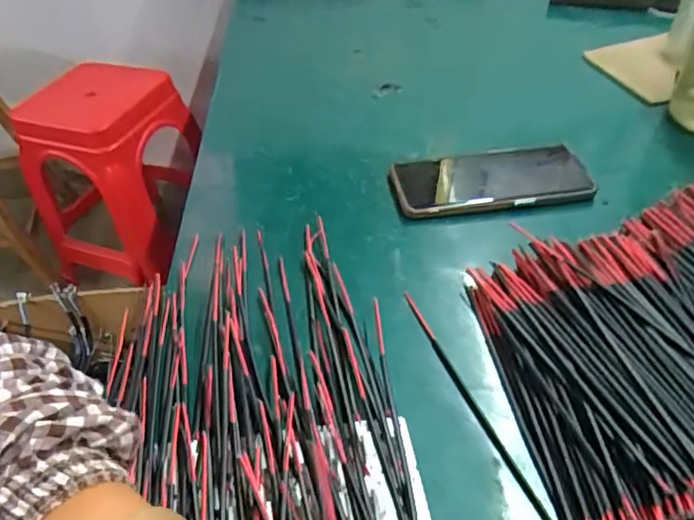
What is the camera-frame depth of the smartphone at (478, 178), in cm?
49.3
